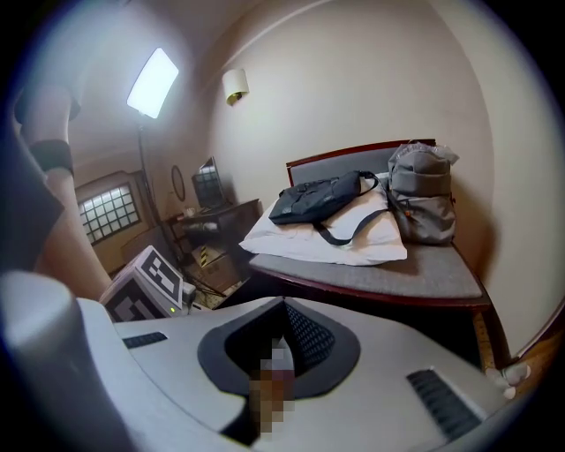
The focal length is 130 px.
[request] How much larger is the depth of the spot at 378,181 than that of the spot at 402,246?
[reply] Just about 16.1 centimetres.
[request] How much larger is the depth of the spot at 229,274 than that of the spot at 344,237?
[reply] Just about 71.6 centimetres.
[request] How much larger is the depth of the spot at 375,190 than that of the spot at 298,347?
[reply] Just about 39.6 centimetres.
